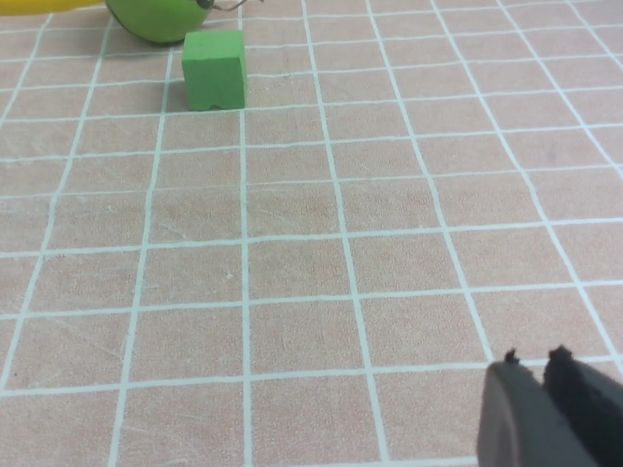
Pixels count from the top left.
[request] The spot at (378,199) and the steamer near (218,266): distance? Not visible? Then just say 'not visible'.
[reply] not visible
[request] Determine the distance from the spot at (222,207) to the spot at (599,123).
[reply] 21.5 cm
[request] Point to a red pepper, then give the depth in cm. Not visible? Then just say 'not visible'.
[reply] not visible
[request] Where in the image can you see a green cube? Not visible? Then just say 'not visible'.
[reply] (213,70)
